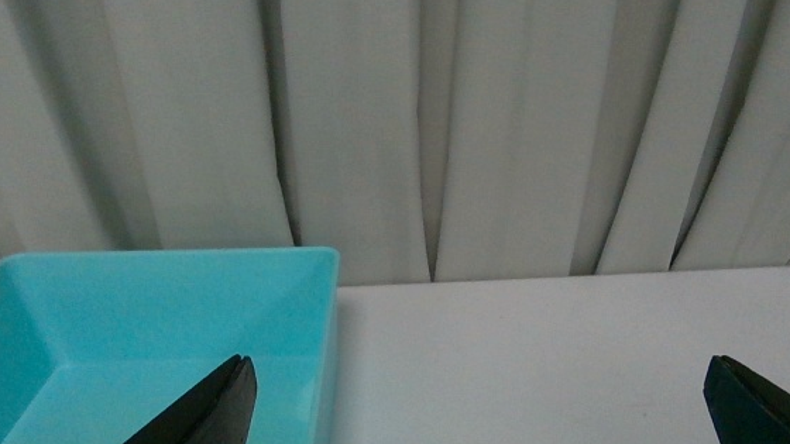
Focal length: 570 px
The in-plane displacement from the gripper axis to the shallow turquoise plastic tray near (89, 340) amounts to 27 centimeters to the left and 22 centimeters down.
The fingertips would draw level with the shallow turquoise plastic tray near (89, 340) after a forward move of 27 centimeters.
